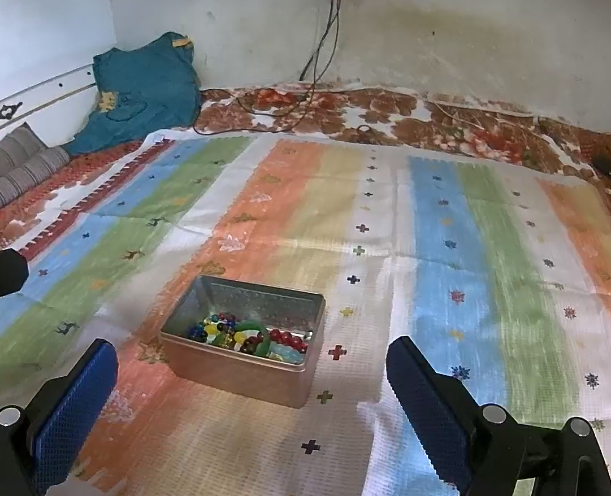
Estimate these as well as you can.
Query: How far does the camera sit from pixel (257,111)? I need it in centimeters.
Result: 100.3 centimeters
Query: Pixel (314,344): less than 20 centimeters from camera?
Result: nope
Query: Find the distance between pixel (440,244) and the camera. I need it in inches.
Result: 19.9 inches
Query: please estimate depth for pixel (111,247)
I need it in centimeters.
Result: 50.1 centimeters
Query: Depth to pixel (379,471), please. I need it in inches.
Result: 9.6 inches
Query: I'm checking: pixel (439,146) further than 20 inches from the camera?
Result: yep
